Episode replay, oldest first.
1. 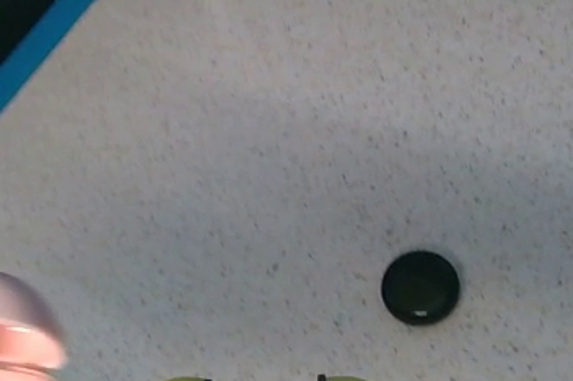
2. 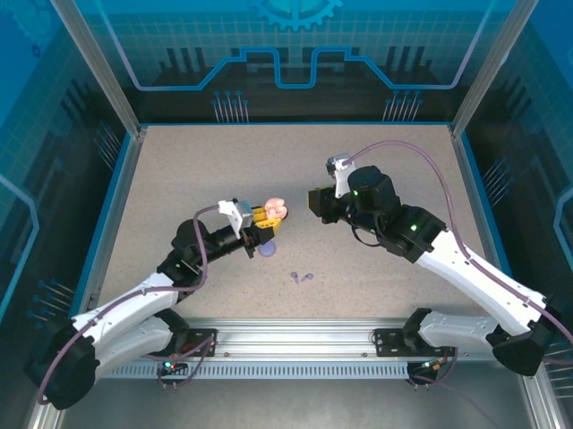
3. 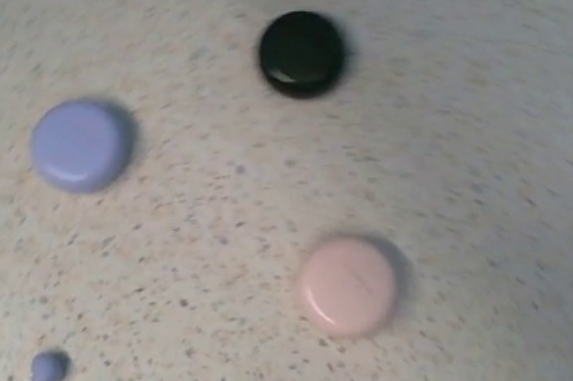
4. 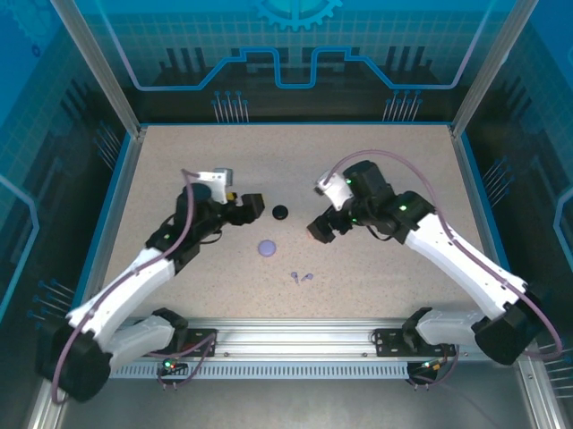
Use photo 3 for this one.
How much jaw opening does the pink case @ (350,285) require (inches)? 1.8 inches
